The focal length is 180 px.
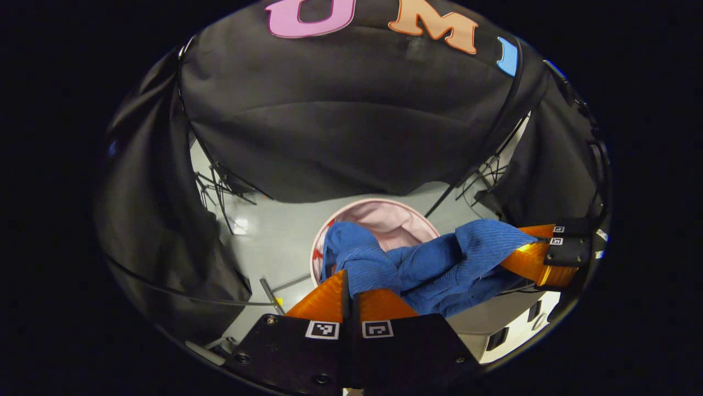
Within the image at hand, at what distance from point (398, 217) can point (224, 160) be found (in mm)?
713

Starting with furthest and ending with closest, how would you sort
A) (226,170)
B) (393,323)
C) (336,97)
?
1. (226,170)
2. (336,97)
3. (393,323)

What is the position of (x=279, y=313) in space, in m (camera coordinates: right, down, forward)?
(-0.306, 0.554, 0.560)

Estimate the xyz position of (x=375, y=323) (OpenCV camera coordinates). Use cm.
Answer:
(1.3, 7.3, 6.9)

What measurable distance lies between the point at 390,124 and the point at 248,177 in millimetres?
637

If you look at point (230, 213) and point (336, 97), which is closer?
point (336, 97)

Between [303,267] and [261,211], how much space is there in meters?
0.39

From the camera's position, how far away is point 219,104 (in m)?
0.39

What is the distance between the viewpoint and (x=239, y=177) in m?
0.67

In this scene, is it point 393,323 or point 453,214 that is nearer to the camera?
point 393,323

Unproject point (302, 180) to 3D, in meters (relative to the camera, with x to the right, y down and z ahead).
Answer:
(-0.210, -0.099, 0.741)

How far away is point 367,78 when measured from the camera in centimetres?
40.8

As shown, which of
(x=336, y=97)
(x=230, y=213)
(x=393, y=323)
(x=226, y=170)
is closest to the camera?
(x=393, y=323)

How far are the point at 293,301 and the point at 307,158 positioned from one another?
27.22 inches

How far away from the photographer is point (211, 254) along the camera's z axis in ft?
1.53

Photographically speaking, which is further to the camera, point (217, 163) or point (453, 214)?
point (453, 214)

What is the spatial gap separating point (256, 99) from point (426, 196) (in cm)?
101.4

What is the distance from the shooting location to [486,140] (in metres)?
0.60

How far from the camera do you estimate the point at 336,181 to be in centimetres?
77.3

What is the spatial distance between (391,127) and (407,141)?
0.10 m

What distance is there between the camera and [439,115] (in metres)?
0.55

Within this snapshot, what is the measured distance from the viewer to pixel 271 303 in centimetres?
58.4

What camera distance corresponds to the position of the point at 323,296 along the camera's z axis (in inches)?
4.08
